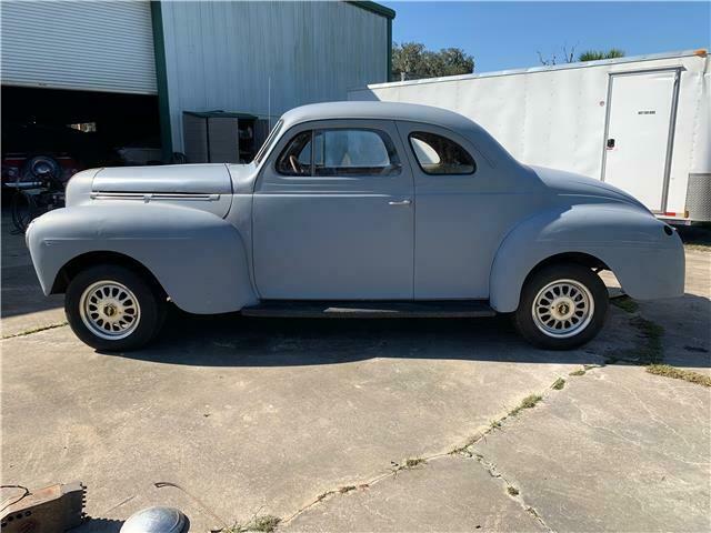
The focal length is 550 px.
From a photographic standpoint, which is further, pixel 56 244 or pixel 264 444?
pixel 56 244

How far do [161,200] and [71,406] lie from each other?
171 cm

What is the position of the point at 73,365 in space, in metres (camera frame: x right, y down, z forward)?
(-2.20, 0.78, 4.27)

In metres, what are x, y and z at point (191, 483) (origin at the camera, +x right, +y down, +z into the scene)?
(-0.85, 1.12, 2.81)

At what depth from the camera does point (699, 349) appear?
15.3 ft

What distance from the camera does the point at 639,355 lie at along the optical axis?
14.8ft

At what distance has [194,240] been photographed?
422 centimetres

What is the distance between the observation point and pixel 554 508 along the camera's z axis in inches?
104

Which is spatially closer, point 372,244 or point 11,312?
point 372,244

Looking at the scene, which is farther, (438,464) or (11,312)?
(11,312)

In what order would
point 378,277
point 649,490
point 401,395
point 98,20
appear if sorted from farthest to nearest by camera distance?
point 98,20 → point 378,277 → point 401,395 → point 649,490

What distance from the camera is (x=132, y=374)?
162 inches

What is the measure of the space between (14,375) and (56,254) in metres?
0.95

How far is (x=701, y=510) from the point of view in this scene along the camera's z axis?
2645 millimetres

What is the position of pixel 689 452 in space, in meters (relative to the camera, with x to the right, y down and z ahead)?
(1.92, 1.07, 3.14)

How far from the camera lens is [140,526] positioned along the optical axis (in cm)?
202

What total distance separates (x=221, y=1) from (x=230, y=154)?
4.41m

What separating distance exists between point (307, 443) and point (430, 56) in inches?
2257

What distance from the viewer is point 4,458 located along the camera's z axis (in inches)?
119

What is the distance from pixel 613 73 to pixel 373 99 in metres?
5.73

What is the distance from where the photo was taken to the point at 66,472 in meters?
2.90

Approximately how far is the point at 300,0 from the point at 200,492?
17426mm

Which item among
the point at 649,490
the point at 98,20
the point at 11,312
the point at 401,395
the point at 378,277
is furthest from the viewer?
the point at 98,20
